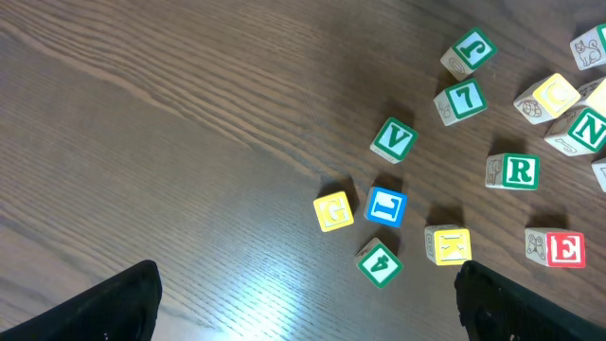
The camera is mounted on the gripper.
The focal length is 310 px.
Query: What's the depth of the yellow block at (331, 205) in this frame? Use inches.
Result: Depth: 10.9 in.
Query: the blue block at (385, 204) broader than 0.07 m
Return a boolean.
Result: False
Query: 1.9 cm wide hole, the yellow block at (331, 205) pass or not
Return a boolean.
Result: False
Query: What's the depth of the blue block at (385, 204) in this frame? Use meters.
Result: Its depth is about 0.272 m.
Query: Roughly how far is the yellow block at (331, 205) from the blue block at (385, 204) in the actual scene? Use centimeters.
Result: Approximately 4.8 cm.
